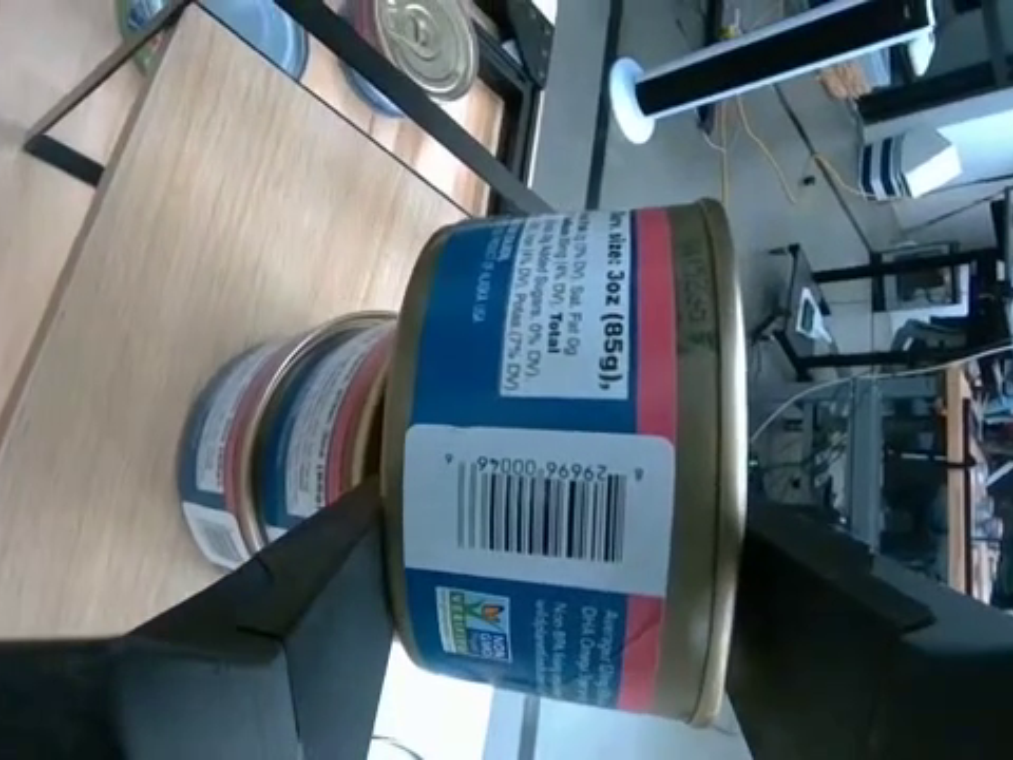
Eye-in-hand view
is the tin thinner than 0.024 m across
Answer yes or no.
no
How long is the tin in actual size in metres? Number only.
0.066
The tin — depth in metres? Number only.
0.080
